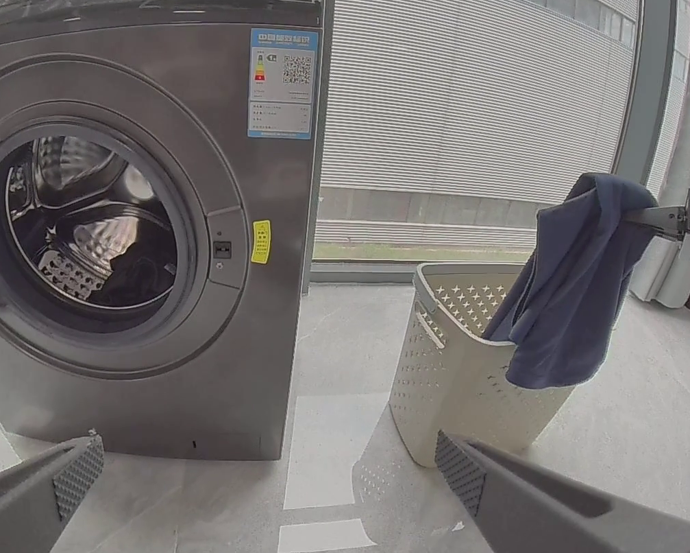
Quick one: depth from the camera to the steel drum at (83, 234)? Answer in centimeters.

about 56.5 cm

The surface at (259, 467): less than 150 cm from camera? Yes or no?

yes

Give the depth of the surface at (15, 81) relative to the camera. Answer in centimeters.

about 24.5 cm

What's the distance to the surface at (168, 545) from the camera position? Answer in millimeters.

about 459 mm

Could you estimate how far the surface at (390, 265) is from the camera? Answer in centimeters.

about 137.9 cm

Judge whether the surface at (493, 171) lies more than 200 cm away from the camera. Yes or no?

no

